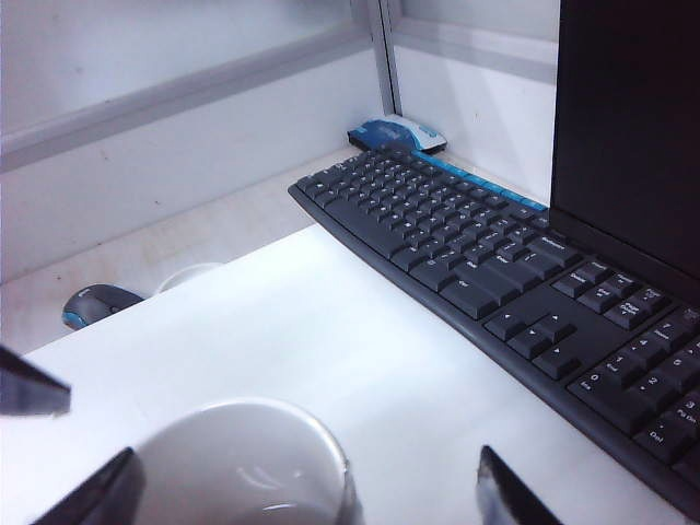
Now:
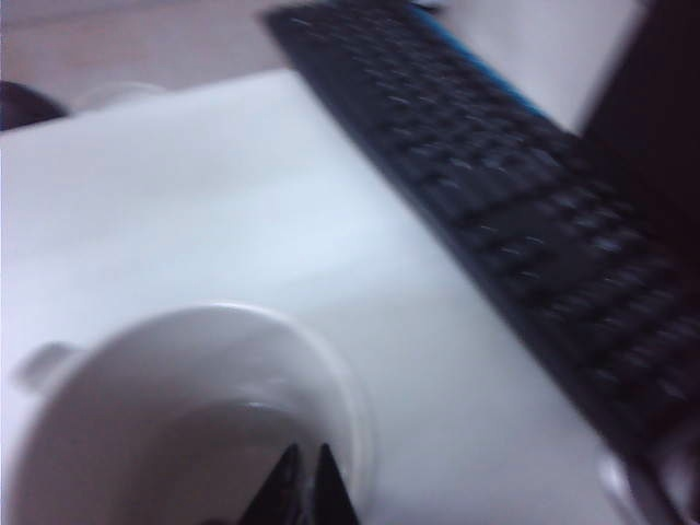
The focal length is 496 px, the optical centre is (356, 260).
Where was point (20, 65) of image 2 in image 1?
[109, 270]
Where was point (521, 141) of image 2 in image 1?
[523, 235]
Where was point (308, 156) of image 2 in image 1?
[341, 289]
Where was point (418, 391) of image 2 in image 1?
[469, 489]
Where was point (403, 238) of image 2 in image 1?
[434, 344]
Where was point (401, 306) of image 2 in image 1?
[441, 407]
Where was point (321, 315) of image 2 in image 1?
[364, 429]
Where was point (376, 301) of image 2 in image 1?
[416, 406]
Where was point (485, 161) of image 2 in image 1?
[493, 258]
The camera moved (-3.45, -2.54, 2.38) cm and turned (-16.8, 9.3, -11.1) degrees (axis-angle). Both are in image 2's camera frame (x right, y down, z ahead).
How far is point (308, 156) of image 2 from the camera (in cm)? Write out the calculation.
Same point in image 1: (341, 289)
Lens distortion: small
Without the rotation = (341, 289) rotated by (16.8, -9.3, 11.1) degrees = (267, 129)
Parallax in x = 267 - 308 = -41 px
Pixels from centre = 267 - 356 = -89 px
Depth = (focal length × move right - pixels from centre × move ahead) / parallax = (496 × (-3.45) - (-89) × 2.38) / (-41) = (-1711.2 - (-211.82)) / (-41) = -1499.38 / (-41) = 36.6 cm
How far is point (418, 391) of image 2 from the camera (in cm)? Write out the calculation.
Same point in image 1: (469, 489)
Lens distortion: small
Without the rotation = (469, 489) rotated by (16.8, -9.3, 11.1) degrees = (353, 336)
Parallax in x = 353 - 418 = -65 px
Pixels from centre = 353 - 356 = -3 px
Depth = (focal length × move right - pixels from centre × move ahead) / parallax = (496 × (-3.45) - (-3) × 2.38) / (-65) = (-1711.2 - (-7.14)) / (-65) = -1704.06 / (-65) = 26.2 cm
